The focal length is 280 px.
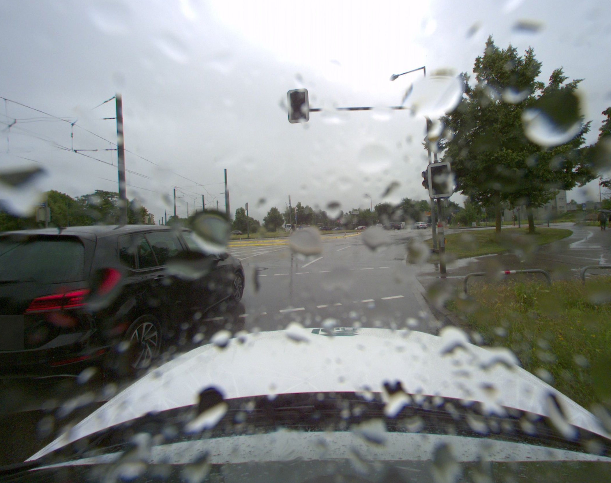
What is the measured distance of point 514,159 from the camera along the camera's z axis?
12.7 meters

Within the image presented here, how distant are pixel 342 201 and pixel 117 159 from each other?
3387 cm

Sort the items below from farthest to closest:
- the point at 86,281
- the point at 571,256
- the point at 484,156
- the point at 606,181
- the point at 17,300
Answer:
1. the point at 606,181
2. the point at 484,156
3. the point at 571,256
4. the point at 86,281
5. the point at 17,300

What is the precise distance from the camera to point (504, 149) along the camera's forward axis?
12.4m

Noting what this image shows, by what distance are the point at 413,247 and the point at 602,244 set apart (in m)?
8.32

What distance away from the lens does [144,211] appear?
255 ft

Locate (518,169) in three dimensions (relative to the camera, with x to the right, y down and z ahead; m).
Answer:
(10.74, -3.58, 12.87)

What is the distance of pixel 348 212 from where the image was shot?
147 feet

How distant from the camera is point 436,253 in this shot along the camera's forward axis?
11473mm

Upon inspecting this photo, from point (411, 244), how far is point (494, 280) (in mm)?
9506

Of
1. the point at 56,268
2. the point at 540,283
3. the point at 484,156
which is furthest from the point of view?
the point at 484,156

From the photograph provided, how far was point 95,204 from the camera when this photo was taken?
75931 mm

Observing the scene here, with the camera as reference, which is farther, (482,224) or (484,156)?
(482,224)

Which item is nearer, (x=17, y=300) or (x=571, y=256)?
(x=17, y=300)

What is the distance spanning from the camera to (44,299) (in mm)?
2373

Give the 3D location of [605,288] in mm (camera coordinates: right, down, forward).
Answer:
(4693, 725, 4002)

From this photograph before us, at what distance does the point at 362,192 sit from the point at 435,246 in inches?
1232

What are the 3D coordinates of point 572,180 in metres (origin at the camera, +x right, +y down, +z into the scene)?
(19.37, -4.31, 18.23)

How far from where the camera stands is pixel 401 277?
7.85 metres

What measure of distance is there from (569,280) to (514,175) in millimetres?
10583

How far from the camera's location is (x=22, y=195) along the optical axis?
189 ft

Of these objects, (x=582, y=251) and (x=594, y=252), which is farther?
(x=582, y=251)

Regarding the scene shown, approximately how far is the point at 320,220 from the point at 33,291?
3304 centimetres
